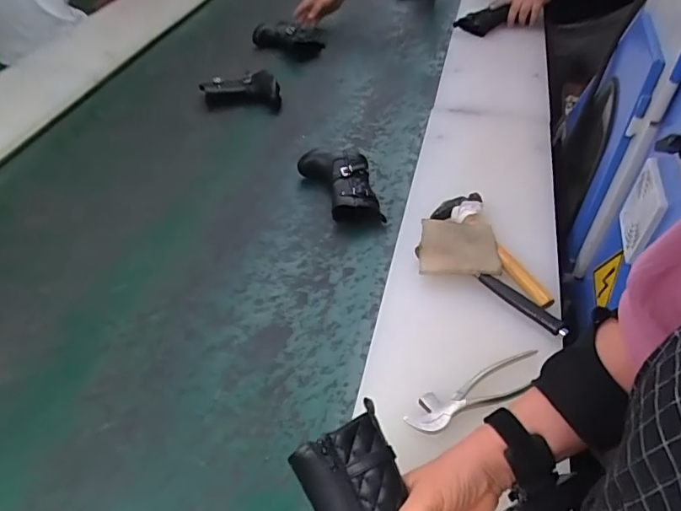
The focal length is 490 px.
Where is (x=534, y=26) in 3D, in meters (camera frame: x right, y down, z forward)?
(0.504, -0.594, 1.268)

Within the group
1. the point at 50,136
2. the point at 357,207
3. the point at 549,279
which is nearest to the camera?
the point at 357,207

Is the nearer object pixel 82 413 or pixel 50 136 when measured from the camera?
pixel 82 413

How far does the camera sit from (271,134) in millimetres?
1118

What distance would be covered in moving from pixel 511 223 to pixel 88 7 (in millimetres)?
2063

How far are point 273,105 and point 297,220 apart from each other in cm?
40.9

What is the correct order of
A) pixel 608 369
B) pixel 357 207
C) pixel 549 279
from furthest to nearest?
pixel 549 279 > pixel 357 207 > pixel 608 369

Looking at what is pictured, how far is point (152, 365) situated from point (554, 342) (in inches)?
21.73

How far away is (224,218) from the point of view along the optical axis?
930 mm

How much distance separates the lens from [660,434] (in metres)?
0.243

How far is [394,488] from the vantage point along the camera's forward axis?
40.1 centimetres

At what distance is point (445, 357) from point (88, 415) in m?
0.474

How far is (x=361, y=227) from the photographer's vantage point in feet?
2.888

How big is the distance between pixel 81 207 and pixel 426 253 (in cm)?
65.7

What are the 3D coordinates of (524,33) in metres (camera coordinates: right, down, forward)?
(0.483, -0.582, 1.280)

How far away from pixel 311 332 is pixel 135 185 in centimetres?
50.2

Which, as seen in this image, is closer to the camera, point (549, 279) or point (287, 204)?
point (287, 204)

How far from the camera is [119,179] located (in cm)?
97.2

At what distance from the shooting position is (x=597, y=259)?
78.0cm

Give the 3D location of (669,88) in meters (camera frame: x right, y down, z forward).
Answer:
(0.392, -0.199, 0.582)

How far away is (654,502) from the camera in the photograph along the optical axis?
0.804 ft

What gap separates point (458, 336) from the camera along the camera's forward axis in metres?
0.655

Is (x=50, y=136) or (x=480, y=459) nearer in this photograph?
(x=480, y=459)
